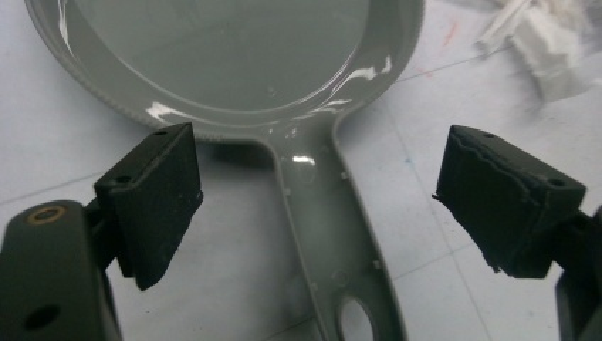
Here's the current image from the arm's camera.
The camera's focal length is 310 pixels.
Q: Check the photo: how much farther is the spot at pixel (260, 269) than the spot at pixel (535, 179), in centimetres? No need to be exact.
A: Approx. 7 cm
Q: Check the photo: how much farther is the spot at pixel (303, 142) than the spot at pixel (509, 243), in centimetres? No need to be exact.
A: Approx. 7 cm
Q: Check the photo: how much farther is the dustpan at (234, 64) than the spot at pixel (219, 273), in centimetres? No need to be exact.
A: Approx. 2 cm
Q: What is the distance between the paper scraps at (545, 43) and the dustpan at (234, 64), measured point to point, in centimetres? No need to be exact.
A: Approx. 16 cm
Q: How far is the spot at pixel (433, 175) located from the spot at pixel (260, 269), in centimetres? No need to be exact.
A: Approx. 10 cm
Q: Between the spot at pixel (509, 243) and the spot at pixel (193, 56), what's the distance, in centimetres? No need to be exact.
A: Approx. 15 cm
